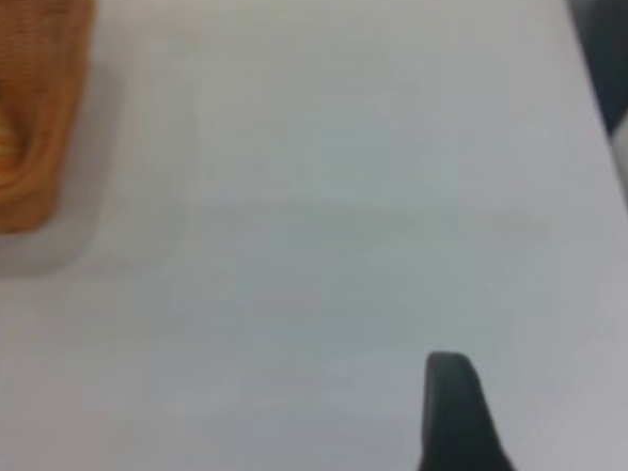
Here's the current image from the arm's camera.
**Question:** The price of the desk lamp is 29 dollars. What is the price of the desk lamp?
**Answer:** The desk lamp costs 29 dollars.

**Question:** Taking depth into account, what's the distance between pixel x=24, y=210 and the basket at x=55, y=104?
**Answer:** 72 mm

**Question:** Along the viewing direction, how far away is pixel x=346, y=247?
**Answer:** 484 mm

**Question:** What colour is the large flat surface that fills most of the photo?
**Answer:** Pale grey or white

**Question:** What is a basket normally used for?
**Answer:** Holding or carrying things

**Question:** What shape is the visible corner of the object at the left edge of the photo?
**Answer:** The visible corner is rounded.

